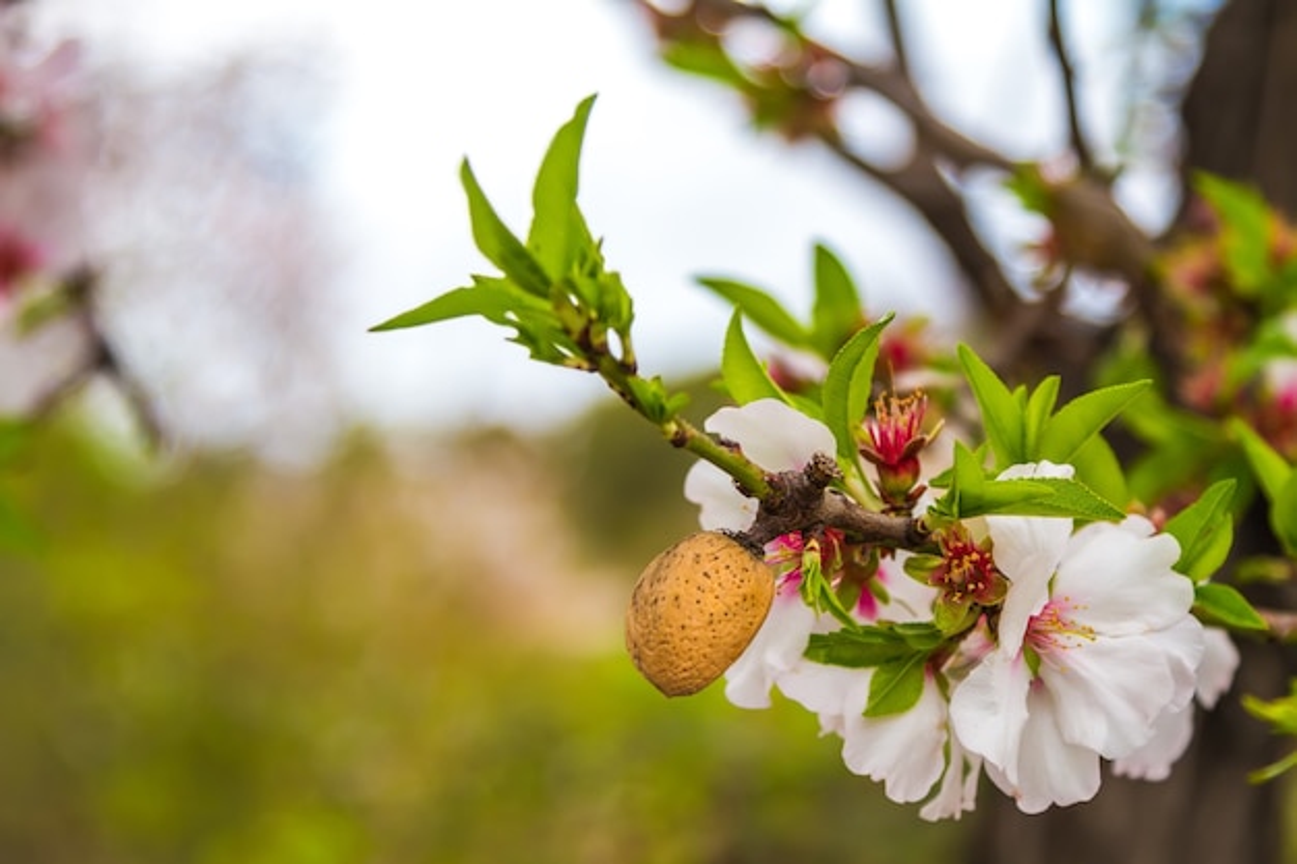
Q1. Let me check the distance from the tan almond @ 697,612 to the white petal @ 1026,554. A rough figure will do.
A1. About 6 cm, straight-line.

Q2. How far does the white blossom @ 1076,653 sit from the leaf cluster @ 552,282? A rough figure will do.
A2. That's roughly 11 cm.

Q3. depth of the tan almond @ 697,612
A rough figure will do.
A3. That's 33 cm.

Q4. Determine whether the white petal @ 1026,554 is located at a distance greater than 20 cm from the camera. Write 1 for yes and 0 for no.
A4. 1

